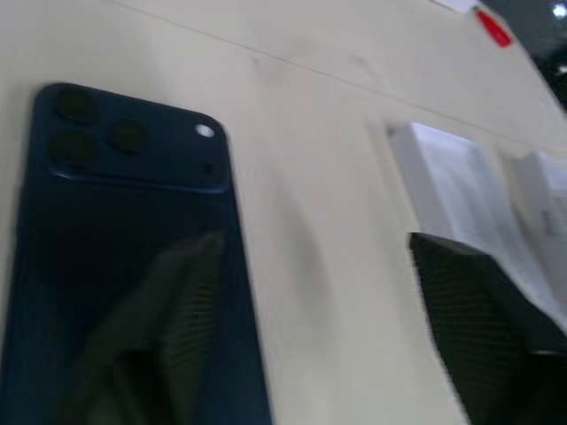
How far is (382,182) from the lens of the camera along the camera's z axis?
235 millimetres

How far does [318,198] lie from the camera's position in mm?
192

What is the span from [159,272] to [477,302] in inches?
2.53

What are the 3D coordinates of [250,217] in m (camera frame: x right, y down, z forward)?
(-0.016, 0.003, 0.163)

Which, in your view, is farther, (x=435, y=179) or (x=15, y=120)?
(x=435, y=179)

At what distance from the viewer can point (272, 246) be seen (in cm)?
16.3

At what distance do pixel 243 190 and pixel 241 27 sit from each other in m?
0.128

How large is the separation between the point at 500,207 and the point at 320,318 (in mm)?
218

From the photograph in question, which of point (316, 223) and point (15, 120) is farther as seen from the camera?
point (316, 223)

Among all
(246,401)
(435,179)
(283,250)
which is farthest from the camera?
(435,179)

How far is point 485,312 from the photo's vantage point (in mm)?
66

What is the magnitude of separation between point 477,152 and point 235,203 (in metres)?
0.248

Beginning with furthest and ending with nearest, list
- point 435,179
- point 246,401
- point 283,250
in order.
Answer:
point 435,179 > point 283,250 > point 246,401

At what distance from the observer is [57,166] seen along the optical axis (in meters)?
0.119

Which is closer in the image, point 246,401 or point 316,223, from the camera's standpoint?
point 246,401

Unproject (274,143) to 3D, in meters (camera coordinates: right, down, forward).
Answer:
(-0.006, -0.038, 0.193)

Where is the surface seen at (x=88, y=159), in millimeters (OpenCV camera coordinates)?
(-71, -19, 125)

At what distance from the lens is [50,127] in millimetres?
123

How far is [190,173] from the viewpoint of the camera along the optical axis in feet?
0.478

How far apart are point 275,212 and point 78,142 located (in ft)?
0.289

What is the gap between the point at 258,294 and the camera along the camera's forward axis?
5.82 inches

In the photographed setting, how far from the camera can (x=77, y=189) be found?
119 mm

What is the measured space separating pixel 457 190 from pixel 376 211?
0.083 m
